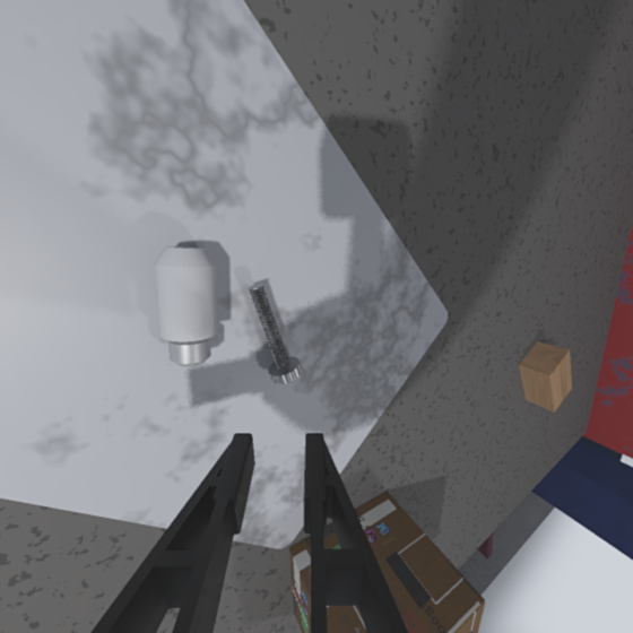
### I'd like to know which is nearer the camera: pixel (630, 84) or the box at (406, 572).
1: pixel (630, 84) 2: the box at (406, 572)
2

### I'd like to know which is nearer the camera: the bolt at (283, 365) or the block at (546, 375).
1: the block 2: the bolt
2

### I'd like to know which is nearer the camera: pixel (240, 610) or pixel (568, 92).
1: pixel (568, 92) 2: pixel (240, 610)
2

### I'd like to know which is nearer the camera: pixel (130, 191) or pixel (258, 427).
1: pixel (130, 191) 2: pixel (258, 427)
1

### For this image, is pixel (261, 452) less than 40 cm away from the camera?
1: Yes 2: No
1

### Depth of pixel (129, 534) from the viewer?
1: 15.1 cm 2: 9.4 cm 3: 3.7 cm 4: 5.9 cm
1

